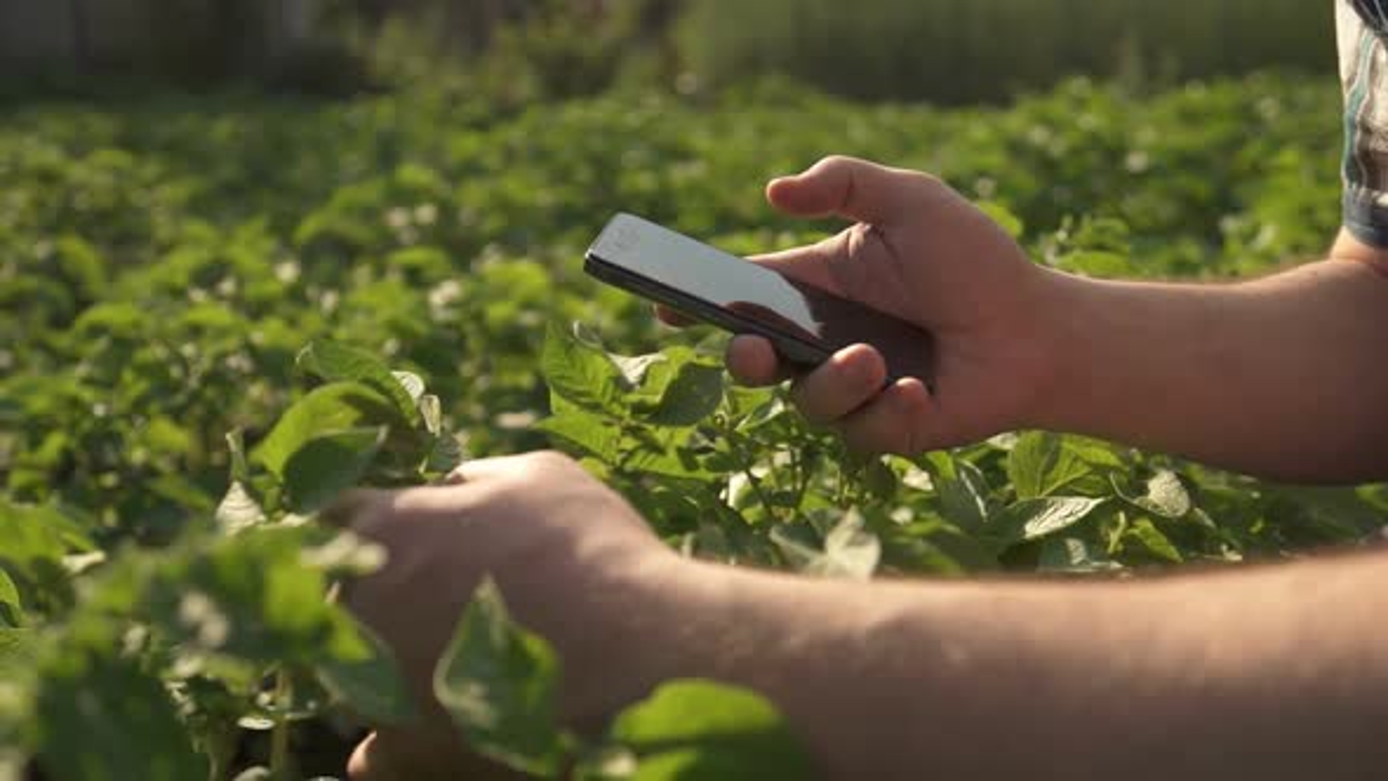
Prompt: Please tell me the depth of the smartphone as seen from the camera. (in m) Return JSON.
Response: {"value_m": 1.043}

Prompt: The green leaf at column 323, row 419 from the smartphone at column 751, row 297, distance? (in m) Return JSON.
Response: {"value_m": 0.229}

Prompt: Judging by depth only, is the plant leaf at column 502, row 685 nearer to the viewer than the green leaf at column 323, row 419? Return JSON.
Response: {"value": true}

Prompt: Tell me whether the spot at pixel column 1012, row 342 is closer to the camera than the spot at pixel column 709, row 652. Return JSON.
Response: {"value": false}

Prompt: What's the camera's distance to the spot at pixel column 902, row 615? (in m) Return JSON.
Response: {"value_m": 0.787}

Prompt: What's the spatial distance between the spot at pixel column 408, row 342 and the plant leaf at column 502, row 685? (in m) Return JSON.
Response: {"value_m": 0.725}

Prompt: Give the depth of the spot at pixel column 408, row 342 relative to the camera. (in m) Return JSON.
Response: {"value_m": 1.460}

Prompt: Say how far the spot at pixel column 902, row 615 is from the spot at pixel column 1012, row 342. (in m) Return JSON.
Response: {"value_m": 0.339}

